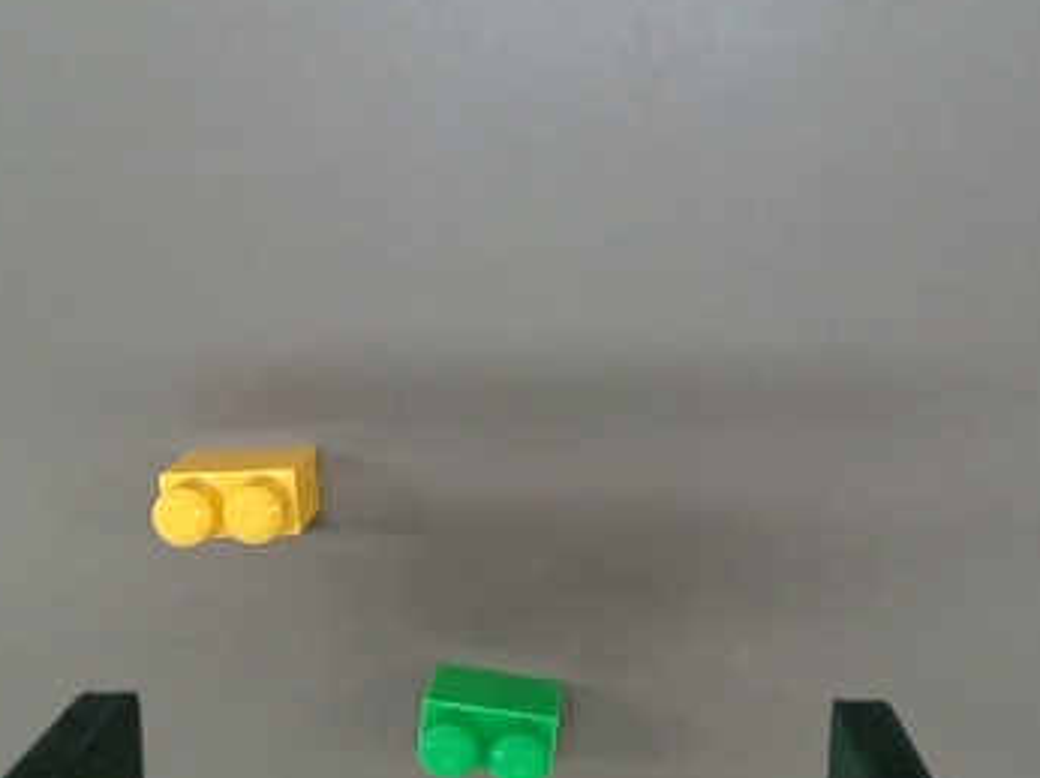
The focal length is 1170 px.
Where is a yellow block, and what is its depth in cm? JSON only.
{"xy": [250, 497], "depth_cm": 50.3}
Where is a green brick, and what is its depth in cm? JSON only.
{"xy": [485, 719], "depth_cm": 52.8}
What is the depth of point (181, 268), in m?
0.55
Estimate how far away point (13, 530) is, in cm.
56.6
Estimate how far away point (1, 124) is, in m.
0.54
